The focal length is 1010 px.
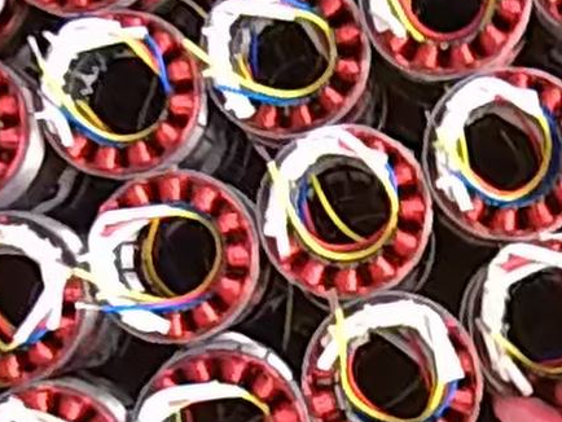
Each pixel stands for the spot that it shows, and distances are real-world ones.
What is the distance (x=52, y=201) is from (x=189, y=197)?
3.87 inches

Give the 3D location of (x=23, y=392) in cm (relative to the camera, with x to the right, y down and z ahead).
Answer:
(-12.7, 9.0, 50.9)

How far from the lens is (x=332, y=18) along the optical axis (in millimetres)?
521

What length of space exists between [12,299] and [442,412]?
237mm

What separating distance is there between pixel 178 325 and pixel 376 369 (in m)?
0.16

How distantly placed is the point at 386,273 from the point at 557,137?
11.1 centimetres

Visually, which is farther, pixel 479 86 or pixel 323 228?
pixel 323 228

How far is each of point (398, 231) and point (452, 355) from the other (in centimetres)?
7.0

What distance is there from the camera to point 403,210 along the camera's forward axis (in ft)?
1.68

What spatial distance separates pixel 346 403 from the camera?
50.8cm

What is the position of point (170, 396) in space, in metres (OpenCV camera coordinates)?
(-0.053, 0.090, 0.494)

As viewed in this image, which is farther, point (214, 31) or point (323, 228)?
point (323, 228)

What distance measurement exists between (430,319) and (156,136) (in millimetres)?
168

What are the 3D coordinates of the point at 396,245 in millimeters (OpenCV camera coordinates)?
(59, 17, 511)

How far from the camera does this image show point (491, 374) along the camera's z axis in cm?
50.8

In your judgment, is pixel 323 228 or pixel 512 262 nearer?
pixel 512 262

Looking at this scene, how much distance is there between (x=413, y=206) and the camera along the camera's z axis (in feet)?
1.68

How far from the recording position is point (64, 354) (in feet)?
1.70

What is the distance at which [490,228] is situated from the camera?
0.51 m

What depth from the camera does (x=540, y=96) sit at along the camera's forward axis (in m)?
0.51

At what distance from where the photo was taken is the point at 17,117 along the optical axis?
1.709 ft
